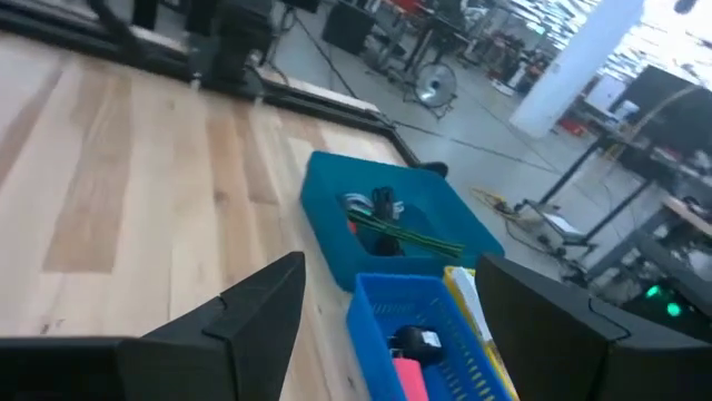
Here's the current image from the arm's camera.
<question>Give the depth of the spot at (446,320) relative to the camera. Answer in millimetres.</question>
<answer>About 374 millimetres.</answer>
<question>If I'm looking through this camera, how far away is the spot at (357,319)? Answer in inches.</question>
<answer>About 13.4 inches.</answer>
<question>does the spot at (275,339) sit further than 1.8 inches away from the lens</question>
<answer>Yes.</answer>
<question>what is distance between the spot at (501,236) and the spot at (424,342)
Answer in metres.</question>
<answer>About 2.663 metres.</answer>
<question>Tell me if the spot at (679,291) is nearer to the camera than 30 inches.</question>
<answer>No.</answer>
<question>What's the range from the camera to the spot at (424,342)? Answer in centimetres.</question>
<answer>About 34.9 centimetres.</answer>
